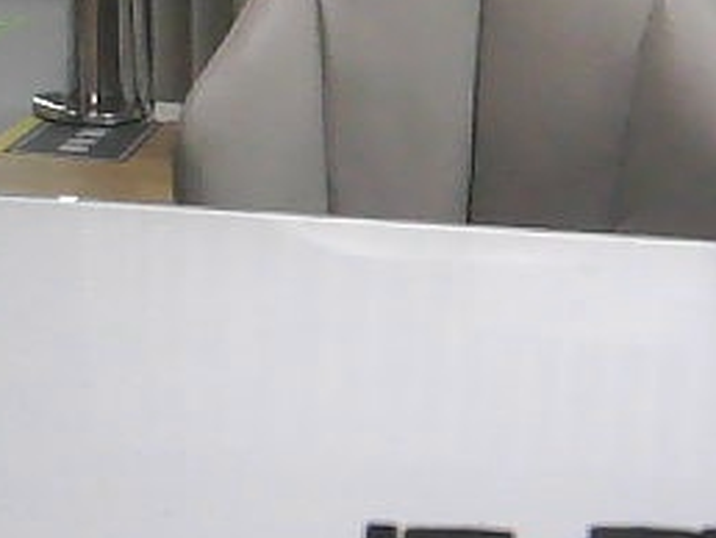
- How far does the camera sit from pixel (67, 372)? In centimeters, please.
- 65.2 cm
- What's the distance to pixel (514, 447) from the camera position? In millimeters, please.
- 589 mm
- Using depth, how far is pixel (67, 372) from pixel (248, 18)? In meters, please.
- 0.540 m
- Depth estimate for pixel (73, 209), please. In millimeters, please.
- 877 mm
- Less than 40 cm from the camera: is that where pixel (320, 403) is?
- no
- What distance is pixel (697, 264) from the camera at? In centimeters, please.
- 83.3 cm
